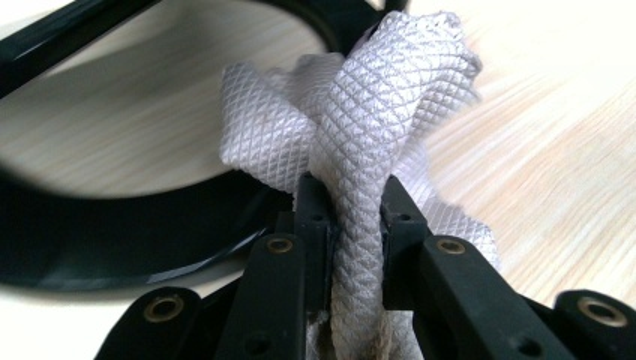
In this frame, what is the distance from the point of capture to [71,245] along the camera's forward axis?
0.13 metres

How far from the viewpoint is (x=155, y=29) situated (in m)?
0.23

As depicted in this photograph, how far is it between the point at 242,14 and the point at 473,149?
0.612ft

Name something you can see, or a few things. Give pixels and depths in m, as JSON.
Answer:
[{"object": "bunched white waffle cloth", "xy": [375, 113], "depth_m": 0.082}]

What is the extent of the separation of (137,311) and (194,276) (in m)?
0.05

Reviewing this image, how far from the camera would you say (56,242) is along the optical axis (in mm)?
131

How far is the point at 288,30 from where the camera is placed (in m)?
0.22

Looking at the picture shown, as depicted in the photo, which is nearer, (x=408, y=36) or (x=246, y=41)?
(x=408, y=36)

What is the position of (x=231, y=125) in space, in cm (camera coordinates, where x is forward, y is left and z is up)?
(10.8, 2.8, 1.8)

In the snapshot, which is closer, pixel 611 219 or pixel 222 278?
pixel 222 278

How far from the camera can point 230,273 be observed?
11.1 centimetres

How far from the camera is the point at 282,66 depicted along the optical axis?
19.9 centimetres

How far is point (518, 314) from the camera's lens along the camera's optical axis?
0.05 meters

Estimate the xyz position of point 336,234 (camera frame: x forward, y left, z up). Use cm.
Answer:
(8.2, -0.5, -1.4)

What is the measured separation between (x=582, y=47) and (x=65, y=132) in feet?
1.02

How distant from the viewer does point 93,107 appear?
0.593ft

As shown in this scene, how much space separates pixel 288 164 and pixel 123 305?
0.08 m

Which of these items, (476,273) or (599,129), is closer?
(476,273)
